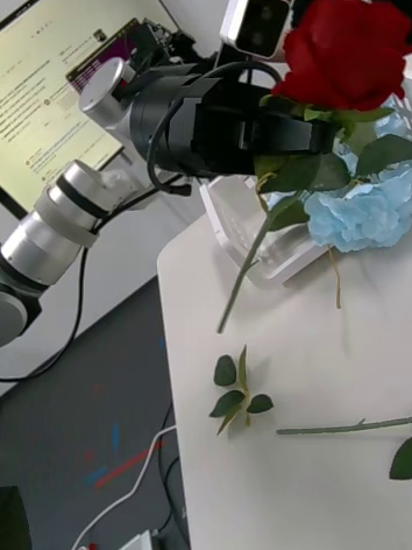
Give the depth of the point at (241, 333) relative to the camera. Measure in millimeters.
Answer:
700 mm
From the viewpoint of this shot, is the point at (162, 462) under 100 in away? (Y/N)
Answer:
Y
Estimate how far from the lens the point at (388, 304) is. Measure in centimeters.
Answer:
55.0 cm
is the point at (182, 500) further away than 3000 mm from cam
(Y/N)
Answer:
N
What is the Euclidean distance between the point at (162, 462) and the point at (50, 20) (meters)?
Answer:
1.794 m
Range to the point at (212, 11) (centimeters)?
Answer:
215.7 cm
